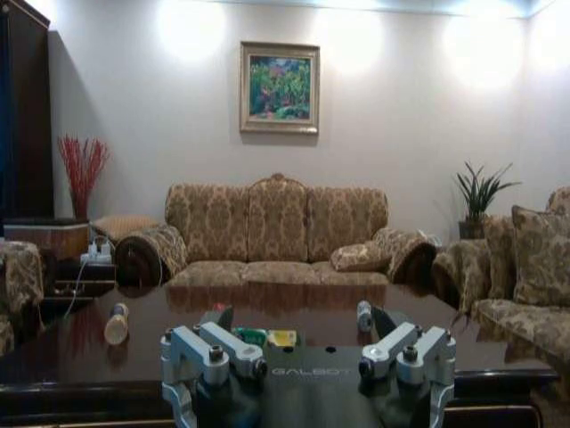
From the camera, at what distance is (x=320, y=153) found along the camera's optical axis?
2.922 m

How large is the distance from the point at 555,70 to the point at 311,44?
2.327 m

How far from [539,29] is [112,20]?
4.191 metres

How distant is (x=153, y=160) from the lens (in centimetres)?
279.8

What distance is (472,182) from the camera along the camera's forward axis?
9.938 ft

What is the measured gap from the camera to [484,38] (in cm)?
300.2

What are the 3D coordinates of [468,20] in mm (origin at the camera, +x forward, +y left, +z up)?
(2984, -1862, 1533)

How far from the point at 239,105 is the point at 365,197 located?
4.575ft

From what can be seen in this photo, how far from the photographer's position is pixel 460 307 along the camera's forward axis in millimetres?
1743

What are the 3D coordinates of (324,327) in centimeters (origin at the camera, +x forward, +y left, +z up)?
(111.9, -14.0, -31.8)

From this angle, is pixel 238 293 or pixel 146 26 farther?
pixel 146 26

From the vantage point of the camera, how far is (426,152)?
2.995 metres

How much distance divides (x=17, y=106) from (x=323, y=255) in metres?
2.713

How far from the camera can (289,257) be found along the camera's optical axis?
2559 mm

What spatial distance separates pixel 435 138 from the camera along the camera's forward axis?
2.996 metres

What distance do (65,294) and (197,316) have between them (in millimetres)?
1443

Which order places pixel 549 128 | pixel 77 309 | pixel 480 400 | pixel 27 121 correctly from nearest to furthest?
1. pixel 480 400
2. pixel 77 309
3. pixel 27 121
4. pixel 549 128

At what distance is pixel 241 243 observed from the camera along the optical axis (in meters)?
2.548

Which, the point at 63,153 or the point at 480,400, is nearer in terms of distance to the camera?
the point at 480,400

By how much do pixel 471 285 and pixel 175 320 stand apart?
166.1cm

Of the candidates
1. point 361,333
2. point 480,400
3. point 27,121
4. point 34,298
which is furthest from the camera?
point 27,121

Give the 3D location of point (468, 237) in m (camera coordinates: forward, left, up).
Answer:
(2.798, -1.746, -0.143)
